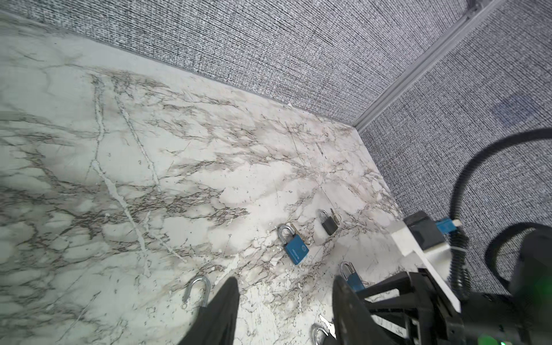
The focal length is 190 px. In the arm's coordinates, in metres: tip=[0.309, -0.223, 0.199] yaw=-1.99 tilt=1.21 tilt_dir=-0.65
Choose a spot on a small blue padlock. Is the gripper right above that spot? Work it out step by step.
Small blue padlock: at (296, 248)
Going straight down, the gripper lands at: (193, 321)
Error right in the image ≈ 0.138 m
Error up in the image ≈ 0.099 m
Image right, in the arm's axes = (cos(yaw), sin(yaw)) = (cos(-1.99), sin(-1.99)) = (-0.407, -0.913)
Image up, in the arm's axes = (-sin(yaw), cos(yaw)) = (0.913, -0.407)
Move = error right × image right + error up × image up = 0.138 × (-0.407, -0.913) + 0.099 × (0.913, -0.407) = (0.034, -0.166) m
Target = tip + move = (0.309, -0.223) + (0.034, -0.166) = (0.343, -0.389) m
Length of the move = √(0.034² + (-0.166)²) = 0.169 m
Lined up (within 0.02 m)? 0.169 ≥ 0.02, so no
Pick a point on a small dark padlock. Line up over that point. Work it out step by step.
Small dark padlock: at (330, 220)
Going straight down, the gripper lands at: (193, 321)
Error right in the image ≈ 0.234 m
Error up in the image ≈ 0.173 m
Image right, in the arm's axes = (cos(yaw), sin(yaw)) = (cos(-1.99), sin(-1.99)) = (-0.407, -0.913)
Image up, in the arm's axes = (-sin(yaw), cos(yaw)) = (0.913, -0.407)
Move = error right × image right + error up × image up = 0.234 × (-0.407, -0.913) + 0.173 × (0.913, -0.407) = (0.063, -0.284) m
Target = tip + move = (0.309, -0.223) + (0.063, -0.284) = (0.372, -0.507) m
Length of the move = √(0.063² + (-0.284)²) = 0.291 m
Lined up already (within 0.02 m)? 0.291 ≥ 0.02, so no
